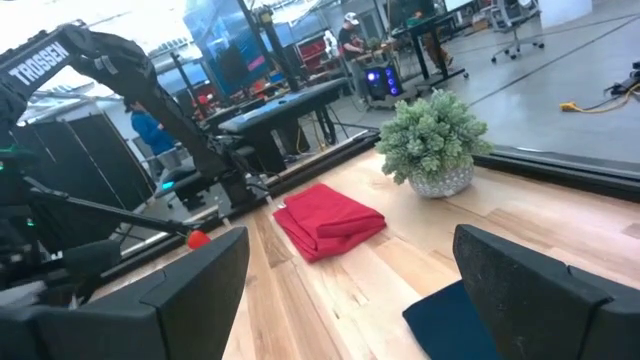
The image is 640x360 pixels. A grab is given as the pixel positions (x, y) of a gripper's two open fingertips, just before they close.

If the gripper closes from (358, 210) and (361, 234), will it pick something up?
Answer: Yes

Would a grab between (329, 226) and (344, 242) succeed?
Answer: Yes

